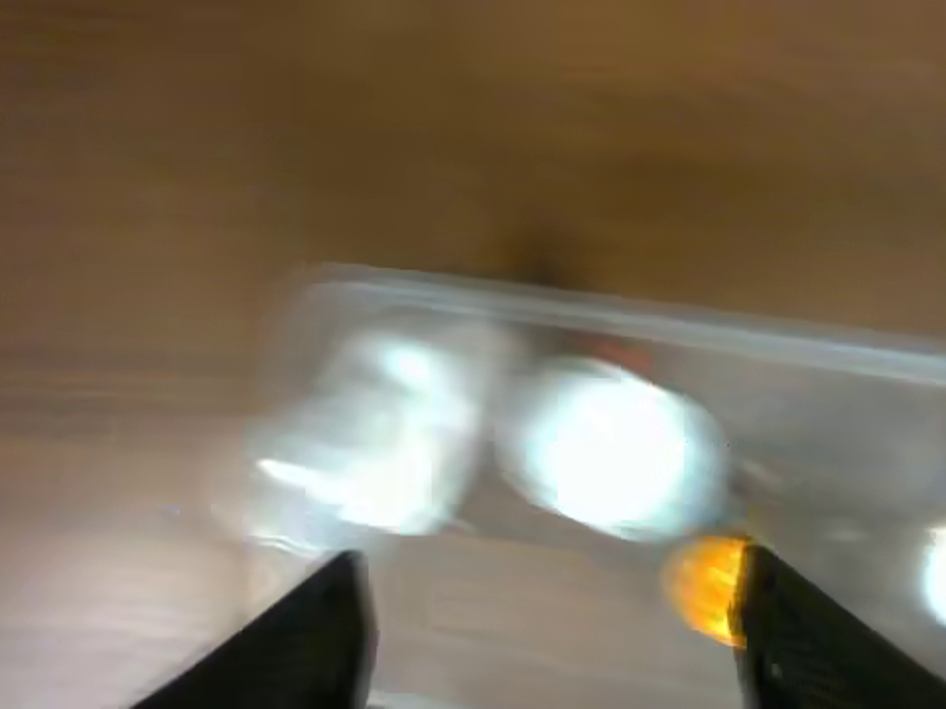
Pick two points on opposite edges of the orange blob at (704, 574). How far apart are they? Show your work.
Physical size ≈ 4.5 cm
Edges: (702, 633), (707, 536)
Size in pixels = √((707 - 702)² + (633 - 536)²) = 97 px
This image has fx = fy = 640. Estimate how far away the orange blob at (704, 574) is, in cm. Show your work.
Depth = focal length × physical size / size in pixels = 640 × 4.5 / 97 = 29.7 cm
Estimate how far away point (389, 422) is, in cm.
17.5
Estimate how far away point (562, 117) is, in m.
0.261
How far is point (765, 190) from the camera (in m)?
0.258
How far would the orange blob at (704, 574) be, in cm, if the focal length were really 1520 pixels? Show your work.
Depth = focal length × physical size / size in pixels = 1520 × 4.5 / 97 = 70.5 cm
